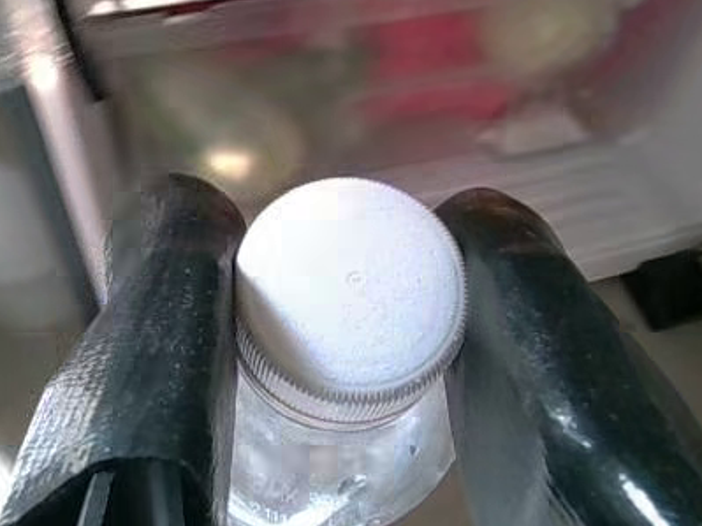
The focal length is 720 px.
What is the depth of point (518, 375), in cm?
6.6
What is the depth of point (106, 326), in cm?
6.8
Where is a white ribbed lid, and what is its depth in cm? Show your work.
Pixel: (349, 280)
Edge pixels: (350, 178), (350, 423)
Apparent size = 423 - 178 = 245 px
Actual size ≈ 2.9 cm
Distance = focal length × actual size / apparent size = 720 × 2.9 / 245 = 8.5 cm
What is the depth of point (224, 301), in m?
0.074
